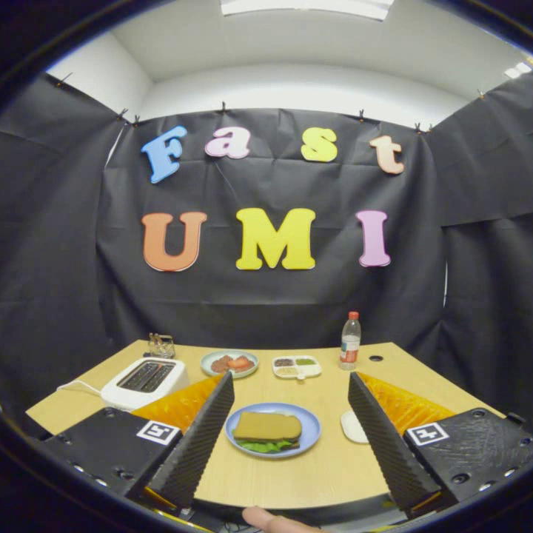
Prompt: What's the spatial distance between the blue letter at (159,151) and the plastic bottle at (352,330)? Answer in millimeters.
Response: 1317

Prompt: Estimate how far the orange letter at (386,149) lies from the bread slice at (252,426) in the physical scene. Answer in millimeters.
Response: 1454

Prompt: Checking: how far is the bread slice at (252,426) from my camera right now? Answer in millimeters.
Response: 375

